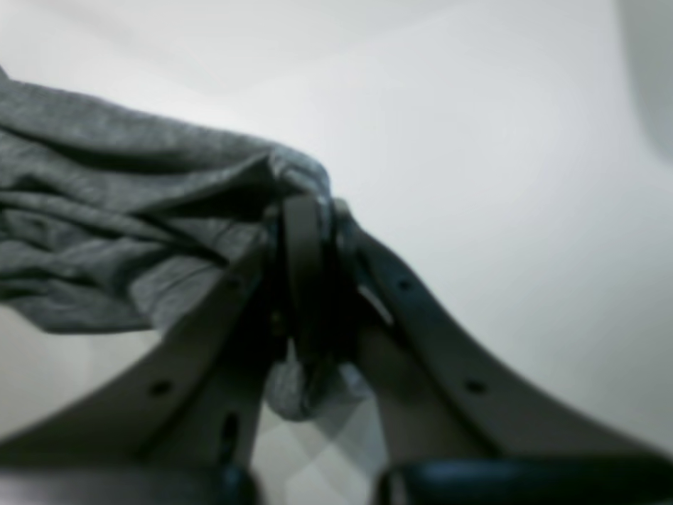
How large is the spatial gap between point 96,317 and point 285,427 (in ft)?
0.350

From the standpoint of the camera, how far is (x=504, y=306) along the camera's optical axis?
0.626 ft

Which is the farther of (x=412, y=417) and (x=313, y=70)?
(x=313, y=70)

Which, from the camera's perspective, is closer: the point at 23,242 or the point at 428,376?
the point at 428,376

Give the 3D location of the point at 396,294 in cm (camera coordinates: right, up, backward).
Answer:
(1.2, -0.9, -8.1)

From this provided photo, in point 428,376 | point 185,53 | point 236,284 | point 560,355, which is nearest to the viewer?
point 428,376

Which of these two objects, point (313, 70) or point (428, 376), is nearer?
point (428, 376)

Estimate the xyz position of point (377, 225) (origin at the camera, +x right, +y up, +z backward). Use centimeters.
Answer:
(2.1, 1.4, -20.5)

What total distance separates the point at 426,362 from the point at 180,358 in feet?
0.131

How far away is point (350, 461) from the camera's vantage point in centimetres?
17.9

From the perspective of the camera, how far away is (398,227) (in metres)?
0.204

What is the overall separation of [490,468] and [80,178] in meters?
0.201

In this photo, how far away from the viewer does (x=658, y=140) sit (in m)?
0.205

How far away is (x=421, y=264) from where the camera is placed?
199 mm

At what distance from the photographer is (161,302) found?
174mm

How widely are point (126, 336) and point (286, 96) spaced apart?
0.158 meters

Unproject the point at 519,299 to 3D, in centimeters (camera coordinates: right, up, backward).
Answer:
(8.8, -2.3, -19.1)

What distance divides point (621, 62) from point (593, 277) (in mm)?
123

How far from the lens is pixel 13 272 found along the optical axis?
0.182 meters

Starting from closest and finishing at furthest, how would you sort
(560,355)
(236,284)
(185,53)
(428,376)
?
(428,376)
(236,284)
(560,355)
(185,53)

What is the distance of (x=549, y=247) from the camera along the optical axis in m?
0.196

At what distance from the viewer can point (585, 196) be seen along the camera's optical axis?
0.659ft

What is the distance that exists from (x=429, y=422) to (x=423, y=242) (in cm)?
14.4
